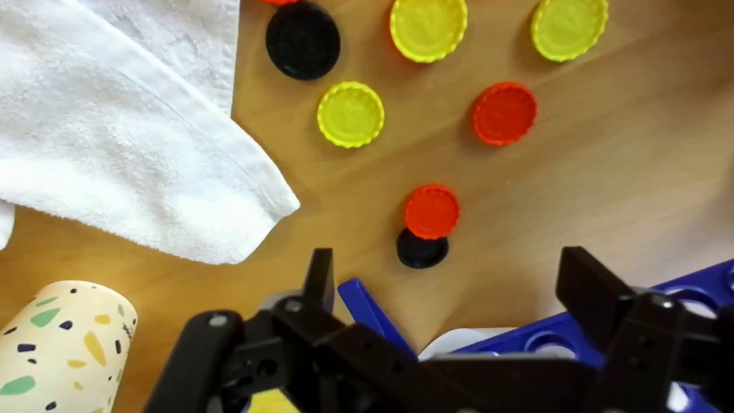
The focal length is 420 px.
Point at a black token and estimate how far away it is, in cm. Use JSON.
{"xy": [422, 250], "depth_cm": 25.8}
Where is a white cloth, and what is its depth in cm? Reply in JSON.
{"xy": [131, 131], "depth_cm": 19.1}
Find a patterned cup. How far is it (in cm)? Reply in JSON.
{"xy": [68, 344], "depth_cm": 22.5}
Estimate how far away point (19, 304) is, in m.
0.267
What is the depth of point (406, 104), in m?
0.206
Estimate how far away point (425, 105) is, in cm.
20.7
